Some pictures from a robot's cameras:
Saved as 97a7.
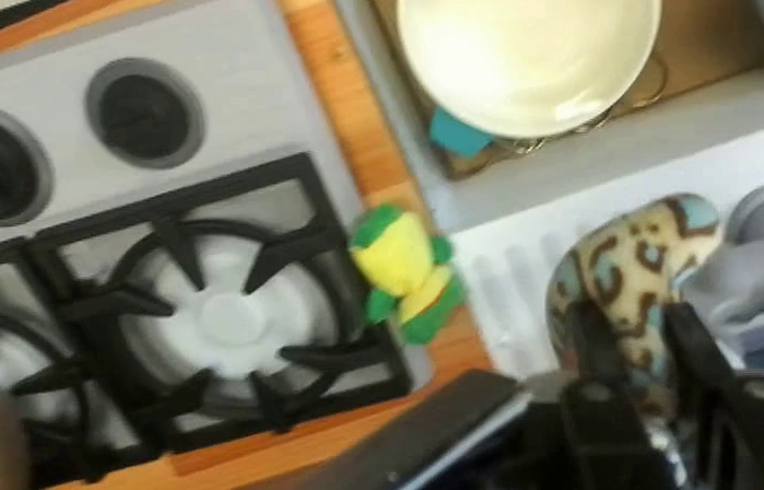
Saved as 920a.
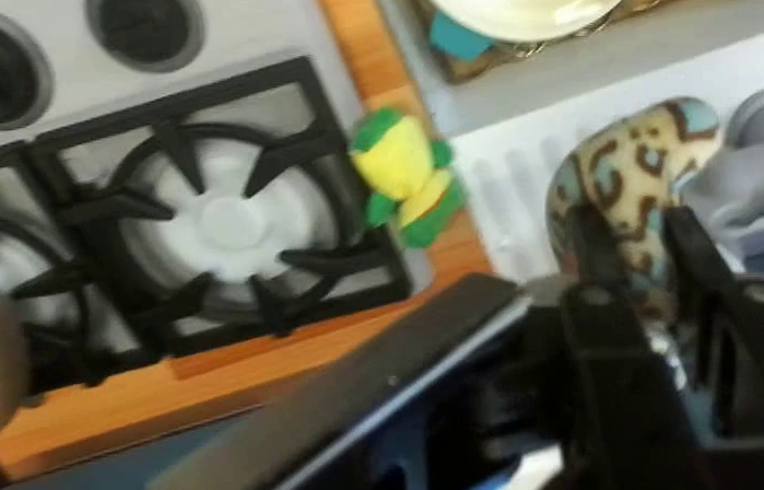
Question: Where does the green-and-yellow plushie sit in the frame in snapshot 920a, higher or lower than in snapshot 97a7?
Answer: Higher

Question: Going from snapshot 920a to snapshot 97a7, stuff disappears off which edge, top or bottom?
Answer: Bottom

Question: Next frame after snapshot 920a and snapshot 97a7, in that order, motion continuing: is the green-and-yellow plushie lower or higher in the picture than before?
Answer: Lower

